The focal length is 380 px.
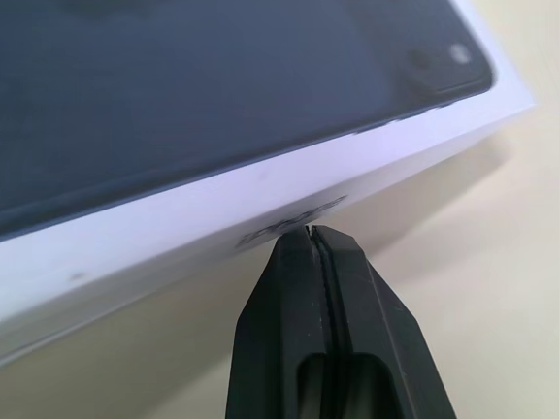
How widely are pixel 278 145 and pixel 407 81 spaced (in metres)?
0.046

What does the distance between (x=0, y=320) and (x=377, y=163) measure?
0.247 ft

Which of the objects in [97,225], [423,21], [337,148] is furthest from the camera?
[423,21]

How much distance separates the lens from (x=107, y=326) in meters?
0.084

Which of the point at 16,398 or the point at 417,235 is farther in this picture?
the point at 417,235

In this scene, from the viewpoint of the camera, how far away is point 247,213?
0.071 m

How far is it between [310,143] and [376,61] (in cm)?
3.5

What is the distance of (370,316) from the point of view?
64 mm

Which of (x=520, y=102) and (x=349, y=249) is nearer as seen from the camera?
(x=349, y=249)

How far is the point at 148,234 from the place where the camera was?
0.063 meters

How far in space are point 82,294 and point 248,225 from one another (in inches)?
1.23

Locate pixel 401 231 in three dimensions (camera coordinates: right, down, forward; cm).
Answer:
(3.8, 0.7, 12.2)

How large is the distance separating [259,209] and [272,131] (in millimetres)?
17

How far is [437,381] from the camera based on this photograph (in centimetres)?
5.8

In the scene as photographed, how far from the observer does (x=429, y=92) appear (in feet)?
0.338

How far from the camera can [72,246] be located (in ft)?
0.196

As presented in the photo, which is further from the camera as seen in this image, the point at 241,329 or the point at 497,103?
the point at 497,103

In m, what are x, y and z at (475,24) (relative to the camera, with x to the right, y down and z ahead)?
(0.065, -0.061, 0.127)

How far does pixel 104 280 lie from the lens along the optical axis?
63mm

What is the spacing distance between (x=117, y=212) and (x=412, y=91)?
7.8 centimetres

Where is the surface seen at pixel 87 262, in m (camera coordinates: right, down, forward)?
(-0.030, 0.008, 0.060)

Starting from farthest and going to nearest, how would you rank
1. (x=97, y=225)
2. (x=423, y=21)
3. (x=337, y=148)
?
(x=423, y=21) > (x=337, y=148) > (x=97, y=225)

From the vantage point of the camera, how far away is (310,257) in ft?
0.243
